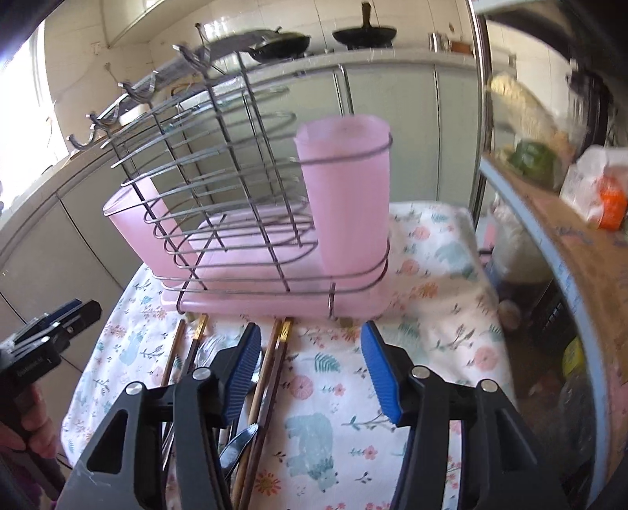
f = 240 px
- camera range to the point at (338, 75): 0.696 metres.
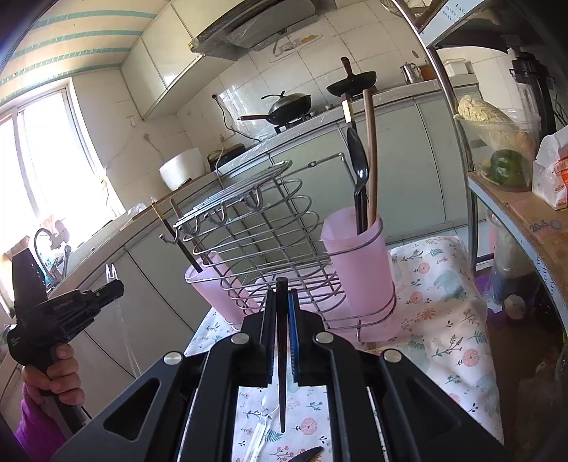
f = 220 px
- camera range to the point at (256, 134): 1.559 metres.
